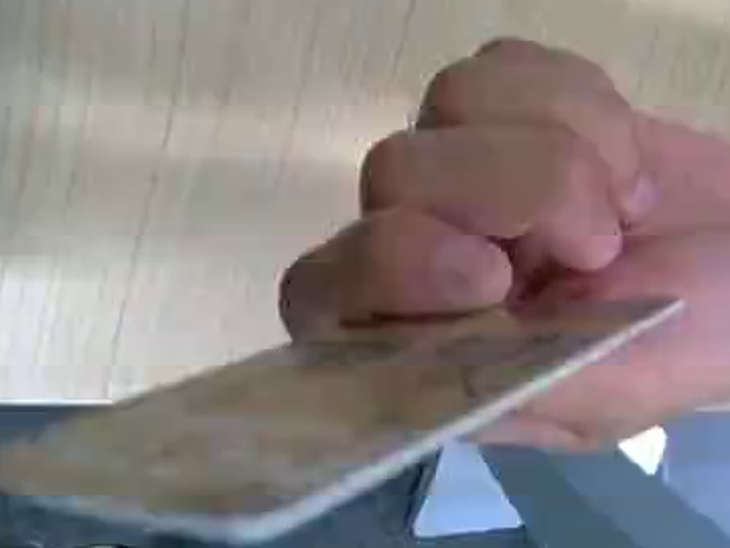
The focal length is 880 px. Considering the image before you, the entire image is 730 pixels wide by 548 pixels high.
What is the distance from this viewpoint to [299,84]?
0.26m

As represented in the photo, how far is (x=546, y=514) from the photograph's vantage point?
126.2 centimetres

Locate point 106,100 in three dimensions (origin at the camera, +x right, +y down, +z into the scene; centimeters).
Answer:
(-6.8, -4.5, 22.7)

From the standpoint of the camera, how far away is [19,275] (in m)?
0.23

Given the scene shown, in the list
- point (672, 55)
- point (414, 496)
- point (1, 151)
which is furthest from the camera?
point (414, 496)

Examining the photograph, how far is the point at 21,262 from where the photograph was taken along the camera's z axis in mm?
227

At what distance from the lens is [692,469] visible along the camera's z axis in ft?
6.20

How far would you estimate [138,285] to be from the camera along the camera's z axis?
24.8 cm

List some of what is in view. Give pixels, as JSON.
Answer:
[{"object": "card", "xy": [313, 415]}]

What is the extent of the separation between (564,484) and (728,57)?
96.9 centimetres

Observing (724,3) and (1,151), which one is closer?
(1,151)

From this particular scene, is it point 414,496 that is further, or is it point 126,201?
point 414,496

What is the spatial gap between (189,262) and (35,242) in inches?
1.78

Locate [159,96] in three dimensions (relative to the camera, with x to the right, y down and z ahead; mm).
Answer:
(-55, -47, 235)

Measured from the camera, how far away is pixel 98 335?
9.68 inches

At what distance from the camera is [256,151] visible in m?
0.26

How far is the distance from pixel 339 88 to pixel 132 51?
0.215 feet
